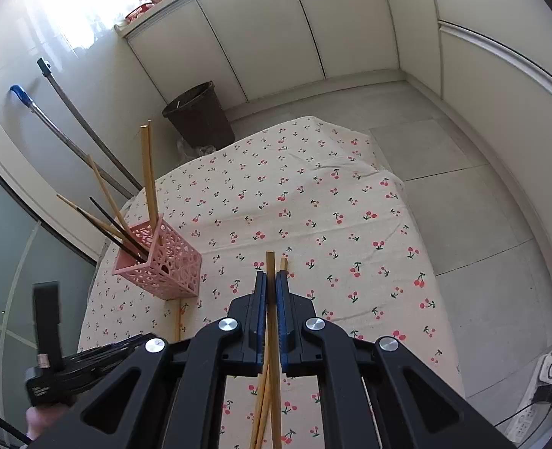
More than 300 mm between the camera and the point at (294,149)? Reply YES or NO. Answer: YES
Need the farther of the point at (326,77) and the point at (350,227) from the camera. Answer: point at (326,77)
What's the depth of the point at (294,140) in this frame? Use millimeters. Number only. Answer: 418
